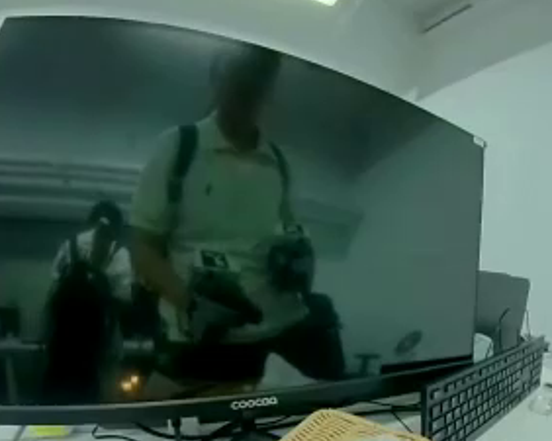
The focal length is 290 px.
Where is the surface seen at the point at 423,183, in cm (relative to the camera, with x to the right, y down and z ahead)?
(17.4, -5.4, 34.1)

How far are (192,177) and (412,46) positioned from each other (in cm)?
356.4

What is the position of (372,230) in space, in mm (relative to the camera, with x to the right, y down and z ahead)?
(103, 8, 317)

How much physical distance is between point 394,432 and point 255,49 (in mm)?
401

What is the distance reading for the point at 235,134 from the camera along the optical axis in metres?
0.300

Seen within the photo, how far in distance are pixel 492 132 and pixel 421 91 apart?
1221 millimetres

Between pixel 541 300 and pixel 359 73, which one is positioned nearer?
pixel 541 300

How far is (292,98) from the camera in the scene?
0.318 metres

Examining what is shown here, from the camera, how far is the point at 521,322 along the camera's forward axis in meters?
0.453

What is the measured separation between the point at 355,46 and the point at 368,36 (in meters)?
0.211

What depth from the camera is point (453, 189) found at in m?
0.352

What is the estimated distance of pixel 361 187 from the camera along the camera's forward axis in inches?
12.63

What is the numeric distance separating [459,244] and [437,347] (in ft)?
0.483

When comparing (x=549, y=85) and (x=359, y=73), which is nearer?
(x=549, y=85)

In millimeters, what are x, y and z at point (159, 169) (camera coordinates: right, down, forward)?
(-101, -45, 282)

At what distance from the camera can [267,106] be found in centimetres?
31.0

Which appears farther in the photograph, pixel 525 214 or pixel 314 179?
pixel 525 214

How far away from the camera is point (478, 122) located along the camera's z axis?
178.3 centimetres

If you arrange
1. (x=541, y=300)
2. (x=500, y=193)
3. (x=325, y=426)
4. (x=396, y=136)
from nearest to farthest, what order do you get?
(x=325, y=426) → (x=396, y=136) → (x=541, y=300) → (x=500, y=193)

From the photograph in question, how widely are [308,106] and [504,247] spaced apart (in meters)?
1.593

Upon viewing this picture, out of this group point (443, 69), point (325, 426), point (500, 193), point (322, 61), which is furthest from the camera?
point (322, 61)

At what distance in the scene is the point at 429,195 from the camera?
341mm

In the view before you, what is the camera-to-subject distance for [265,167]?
30.2 cm
